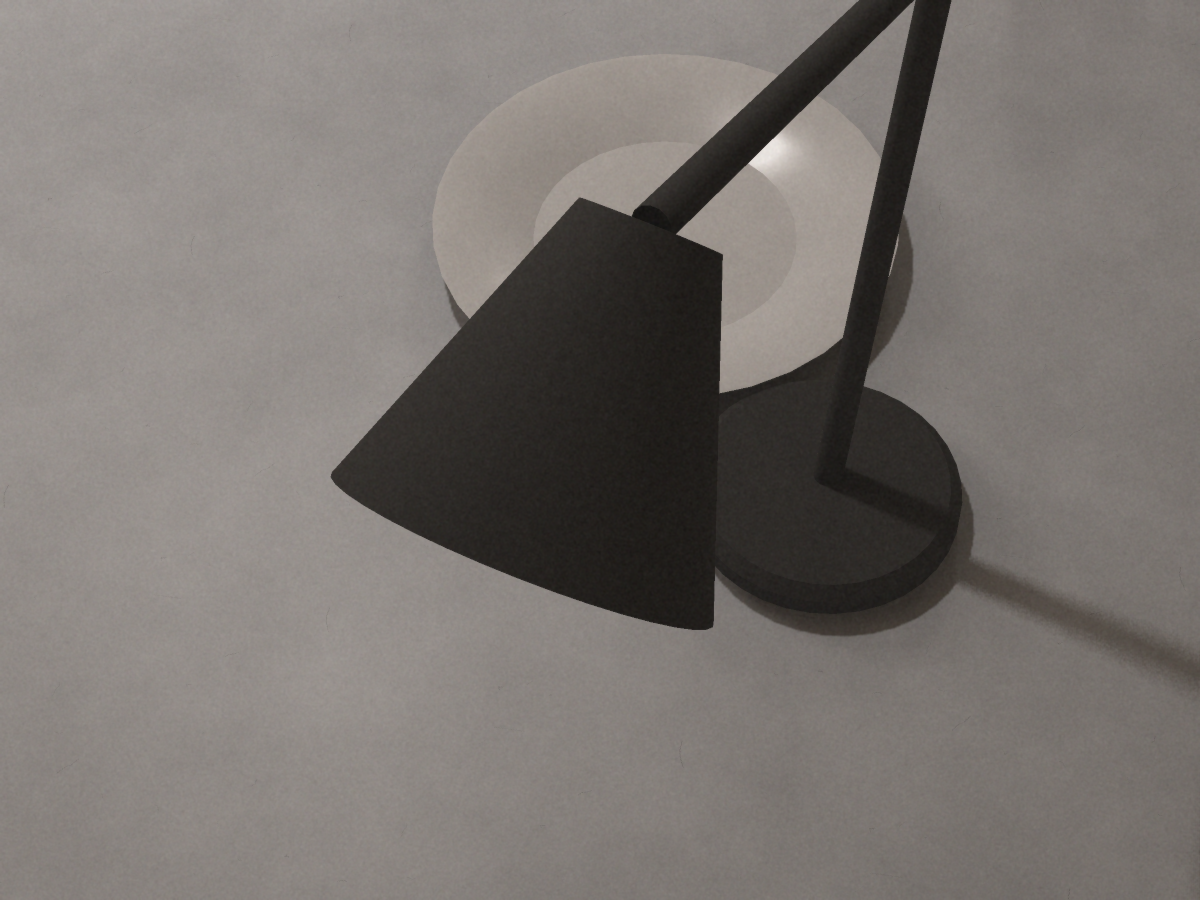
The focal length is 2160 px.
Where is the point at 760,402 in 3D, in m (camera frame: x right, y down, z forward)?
(0.066, -0.020, 0.891)

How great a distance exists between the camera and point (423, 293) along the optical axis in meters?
0.954

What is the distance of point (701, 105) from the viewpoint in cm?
100.6

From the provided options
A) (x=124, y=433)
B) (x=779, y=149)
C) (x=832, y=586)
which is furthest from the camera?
(x=779, y=149)

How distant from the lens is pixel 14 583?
867 millimetres

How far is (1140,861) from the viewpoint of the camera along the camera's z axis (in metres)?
0.784

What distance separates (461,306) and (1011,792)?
309 mm

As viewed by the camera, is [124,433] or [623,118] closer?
[124,433]

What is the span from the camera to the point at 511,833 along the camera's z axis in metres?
0.796

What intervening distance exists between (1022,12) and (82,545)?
518 millimetres

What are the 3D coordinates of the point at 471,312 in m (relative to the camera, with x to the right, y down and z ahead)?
(-0.055, -0.059, 0.924)

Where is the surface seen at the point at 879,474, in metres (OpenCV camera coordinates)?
(0.112, 0.010, 0.868)

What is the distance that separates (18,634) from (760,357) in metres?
0.322

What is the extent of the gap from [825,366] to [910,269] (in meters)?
0.068

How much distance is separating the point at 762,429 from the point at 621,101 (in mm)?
206

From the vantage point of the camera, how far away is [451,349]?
0.549 m

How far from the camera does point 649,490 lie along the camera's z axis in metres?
0.529

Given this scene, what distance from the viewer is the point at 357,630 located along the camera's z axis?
2.790 ft

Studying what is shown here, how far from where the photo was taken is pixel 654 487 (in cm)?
53.0

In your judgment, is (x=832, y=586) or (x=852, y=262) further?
(x=852, y=262)

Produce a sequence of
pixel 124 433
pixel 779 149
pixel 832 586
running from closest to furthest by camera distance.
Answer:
1. pixel 832 586
2. pixel 124 433
3. pixel 779 149

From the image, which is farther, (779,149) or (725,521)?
(779,149)

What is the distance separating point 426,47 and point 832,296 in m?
0.254
